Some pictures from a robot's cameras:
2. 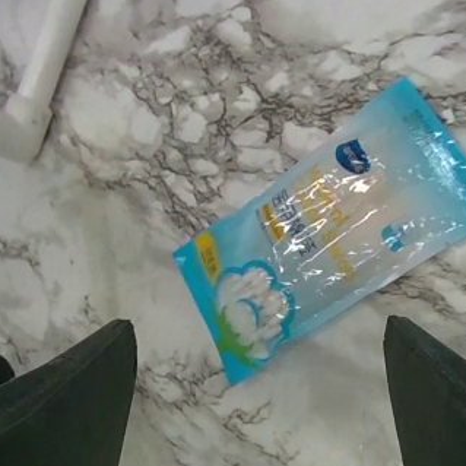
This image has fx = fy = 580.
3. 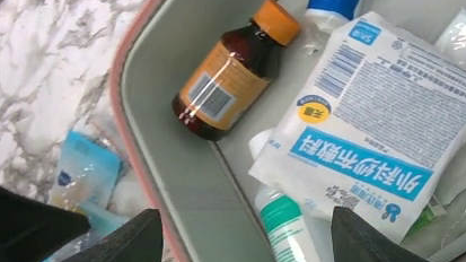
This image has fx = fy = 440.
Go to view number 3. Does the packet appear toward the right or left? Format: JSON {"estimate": "right"}
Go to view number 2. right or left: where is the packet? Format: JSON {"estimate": "right"}
